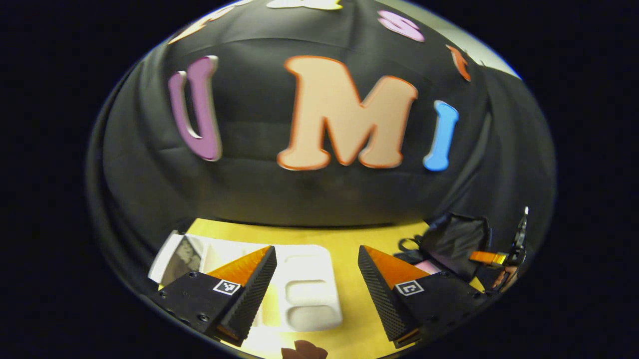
1. How far is pixel (x=268, y=266) from where the picture was taken? Answer in mm.
106
2. How far is pixel (x=405, y=85) from where the picture was taken? Answer in mm.
289
3. How far is the yellow wooden table near (x=359, y=239) from where the picture was taken? Answer in mm.
570
4. How far is pixel (x=191, y=177) from where the picture was taken? Answer in mm.
372
5. How far is pixel (x=377, y=260) from where the picture was taken? Answer in mm.
104
6. How far is pixel (x=214, y=89) from where the picture was taken? Answer in mm.
235
7. How far does pixel (x=275, y=233) sit from the yellow wooden table near (x=359, y=239)? Answer in mm.
321
8. Where along the depth axis is pixel (x=275, y=233), counting from the camera? Answer in mm.
547
